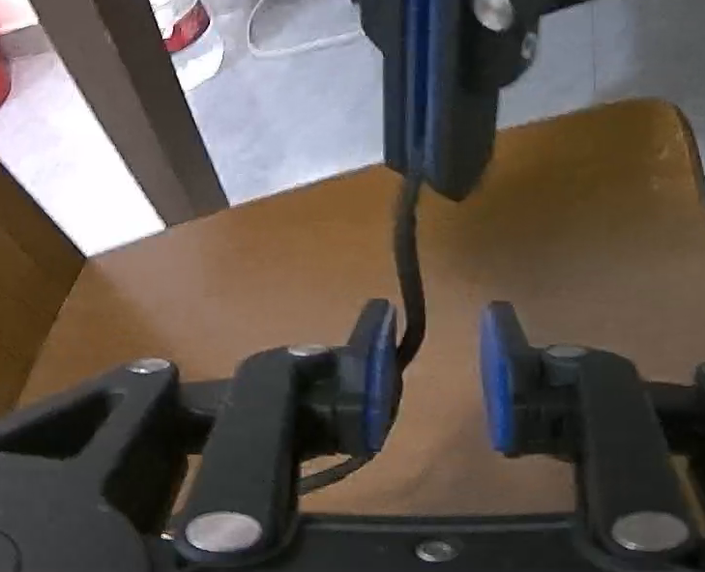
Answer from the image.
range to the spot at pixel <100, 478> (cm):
7.2
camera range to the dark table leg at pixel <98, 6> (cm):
52.4
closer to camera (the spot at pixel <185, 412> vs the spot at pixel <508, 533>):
spot at pixel <508, 533>
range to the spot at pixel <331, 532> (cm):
6.8
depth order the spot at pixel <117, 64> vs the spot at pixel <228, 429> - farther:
spot at pixel <117, 64>
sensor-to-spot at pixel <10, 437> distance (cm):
8.2
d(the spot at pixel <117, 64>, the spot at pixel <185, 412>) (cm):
53.5
